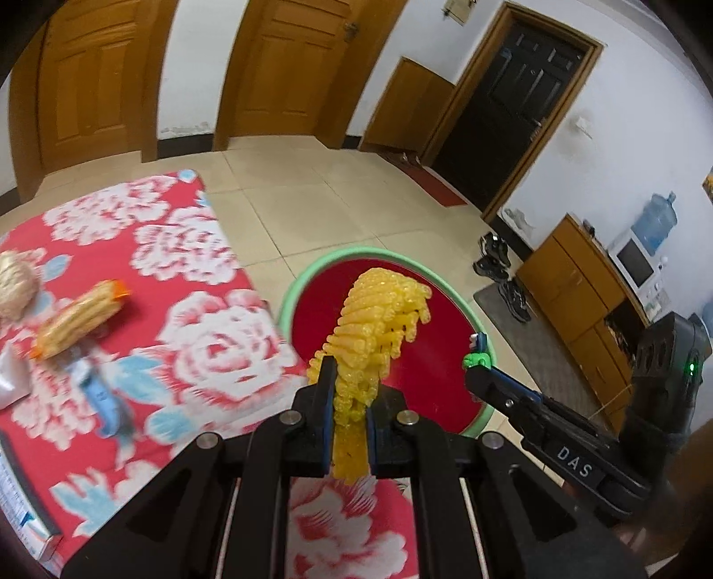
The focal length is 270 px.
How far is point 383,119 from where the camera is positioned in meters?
1.846

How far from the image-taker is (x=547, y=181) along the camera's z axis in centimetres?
156.3

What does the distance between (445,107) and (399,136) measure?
0.550 metres

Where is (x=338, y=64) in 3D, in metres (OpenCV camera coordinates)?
(-0.110, -1.671, 1.469)

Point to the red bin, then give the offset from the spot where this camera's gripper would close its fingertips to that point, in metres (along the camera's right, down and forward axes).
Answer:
(312, 276), offset (-0.041, -0.053, 0.146)

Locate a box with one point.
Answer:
[22,503]

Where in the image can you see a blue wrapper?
[100,397]

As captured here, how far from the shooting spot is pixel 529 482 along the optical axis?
0.151ft

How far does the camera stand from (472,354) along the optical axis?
0.177 meters

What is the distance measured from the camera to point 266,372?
0.562ft

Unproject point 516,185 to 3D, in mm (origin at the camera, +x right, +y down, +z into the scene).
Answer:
(1290, -868, 1773)

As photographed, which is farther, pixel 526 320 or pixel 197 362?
pixel 526 320

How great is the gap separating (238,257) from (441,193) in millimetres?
1773

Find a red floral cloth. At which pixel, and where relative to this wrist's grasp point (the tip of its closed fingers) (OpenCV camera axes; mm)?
(210, 339), offset (-100, -4, 40)

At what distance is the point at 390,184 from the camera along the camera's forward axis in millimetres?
1781

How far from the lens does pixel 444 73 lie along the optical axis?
166.5cm

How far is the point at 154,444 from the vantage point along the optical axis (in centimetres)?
11.2

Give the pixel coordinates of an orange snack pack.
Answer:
[76,319]

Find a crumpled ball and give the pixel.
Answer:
(16, 285)

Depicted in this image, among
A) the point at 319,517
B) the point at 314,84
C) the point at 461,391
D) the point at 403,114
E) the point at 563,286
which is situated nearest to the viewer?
the point at 319,517

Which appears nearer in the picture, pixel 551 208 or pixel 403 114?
pixel 551 208

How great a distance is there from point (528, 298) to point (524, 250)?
0.614 metres

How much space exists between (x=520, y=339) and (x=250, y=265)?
130.3 cm
